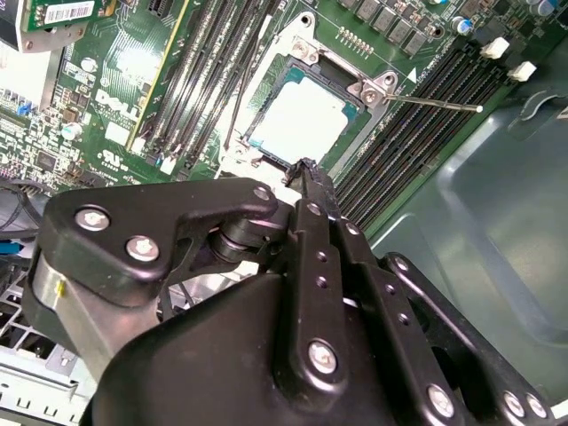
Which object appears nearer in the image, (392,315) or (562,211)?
(392,315)

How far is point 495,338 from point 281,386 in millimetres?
120

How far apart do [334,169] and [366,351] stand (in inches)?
6.30

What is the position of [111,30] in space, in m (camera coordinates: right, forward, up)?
(-0.093, 0.189, 0.098)

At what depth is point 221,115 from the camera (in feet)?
0.694

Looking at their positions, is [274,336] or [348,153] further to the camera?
[348,153]

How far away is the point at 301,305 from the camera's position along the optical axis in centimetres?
7.5

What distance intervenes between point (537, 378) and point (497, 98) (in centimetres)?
15.0

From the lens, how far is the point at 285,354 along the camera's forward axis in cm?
6.5

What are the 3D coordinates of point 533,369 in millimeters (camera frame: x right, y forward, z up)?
(91, 125, -58)

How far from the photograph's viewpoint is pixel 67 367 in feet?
0.778

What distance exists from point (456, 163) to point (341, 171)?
0.236 feet

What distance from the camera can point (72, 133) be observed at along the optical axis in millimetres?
220

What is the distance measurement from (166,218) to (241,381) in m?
0.042

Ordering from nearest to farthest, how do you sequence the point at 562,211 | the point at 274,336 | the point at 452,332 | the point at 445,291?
1. the point at 274,336
2. the point at 452,332
3. the point at 562,211
4. the point at 445,291

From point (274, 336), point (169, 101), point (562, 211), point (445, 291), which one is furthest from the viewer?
point (169, 101)

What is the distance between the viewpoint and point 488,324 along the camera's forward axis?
0.149m

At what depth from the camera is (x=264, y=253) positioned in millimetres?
118

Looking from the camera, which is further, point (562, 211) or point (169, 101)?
point (169, 101)

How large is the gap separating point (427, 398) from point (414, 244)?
163 mm

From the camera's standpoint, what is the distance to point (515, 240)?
0.516 ft

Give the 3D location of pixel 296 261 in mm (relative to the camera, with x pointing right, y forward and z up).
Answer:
(4, 91, -13)

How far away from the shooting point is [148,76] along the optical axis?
0.202 meters
